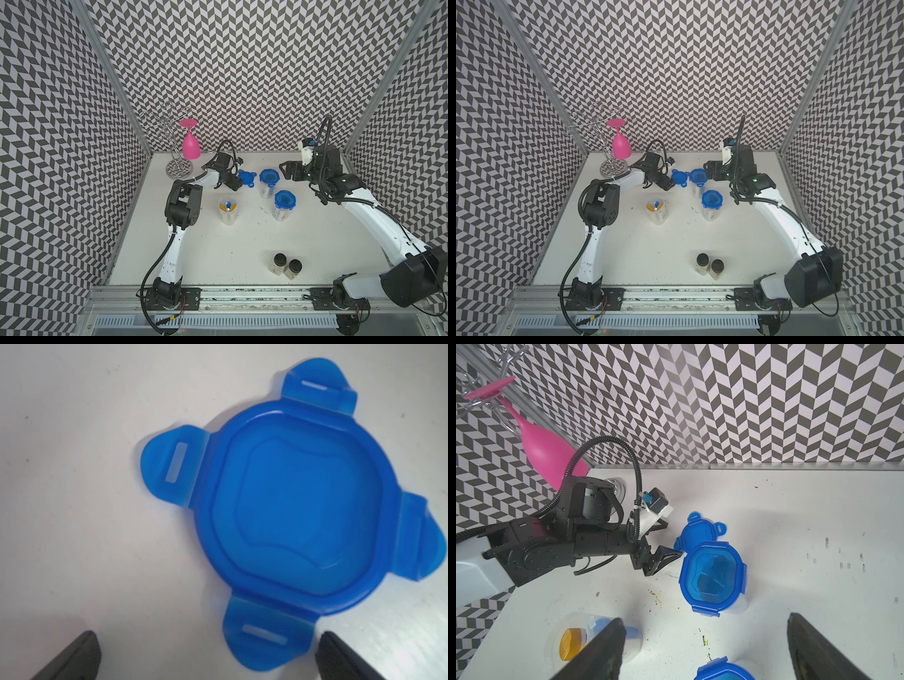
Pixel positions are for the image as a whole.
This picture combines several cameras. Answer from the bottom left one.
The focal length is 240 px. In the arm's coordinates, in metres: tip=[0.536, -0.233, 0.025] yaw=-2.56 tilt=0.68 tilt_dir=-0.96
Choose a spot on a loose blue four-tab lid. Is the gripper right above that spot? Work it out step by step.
Loose blue four-tab lid: at (298, 512)
Spot straight below the gripper: (198, 634)
Offset right in the picture ≈ 0.042 m
Offset up in the picture ≈ 0.046 m
Picture right, in the arm's axes = (cos(yaw), sin(yaw)) = (cos(-2.56), sin(-2.56)) = (-0.836, -0.549)
Picture up, in the arm's axes = (-sin(yaw), cos(yaw)) = (0.549, -0.836)
Move = offset right × picture right + offset up × picture up = 0.042 × (-0.836, -0.549) + 0.046 × (0.549, -0.836) = (-0.010, -0.062) m
Target = tip + move = (0.536, -0.233) + (-0.010, -0.062) = (0.526, -0.295) m
Distance to move = √((-0.010)² + (-0.062)²) = 0.063 m
Lined up (within 0.02 m)? 0.063 ≥ 0.02, so no
